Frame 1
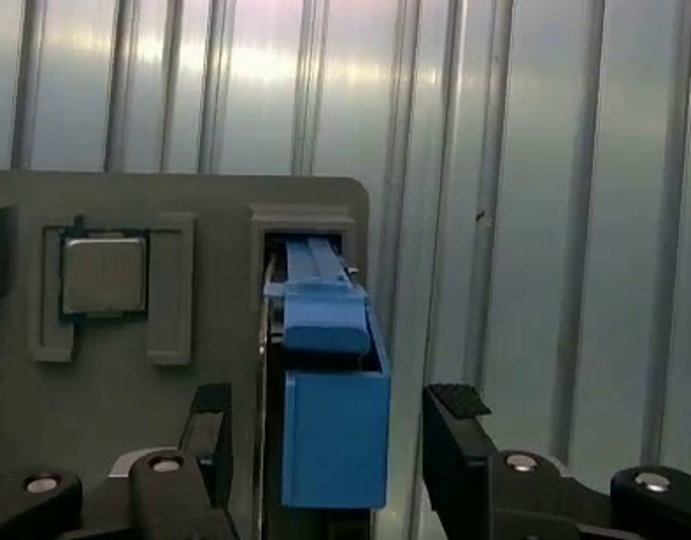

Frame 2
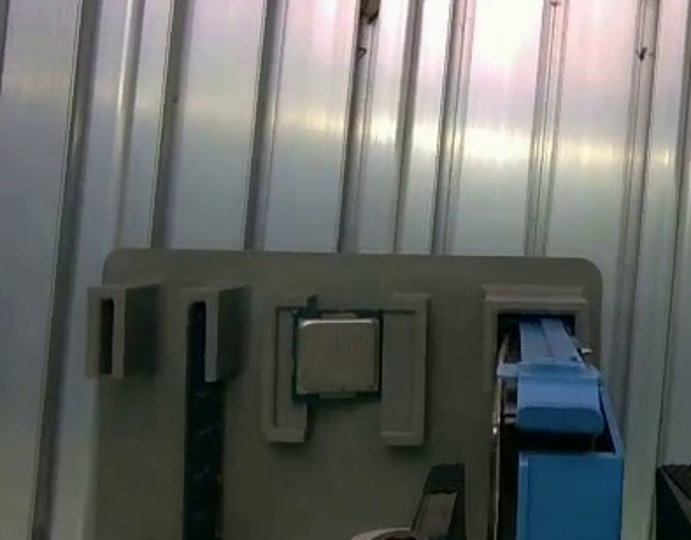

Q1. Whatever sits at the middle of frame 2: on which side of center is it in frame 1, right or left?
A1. left

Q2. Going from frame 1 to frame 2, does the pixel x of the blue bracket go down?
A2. no

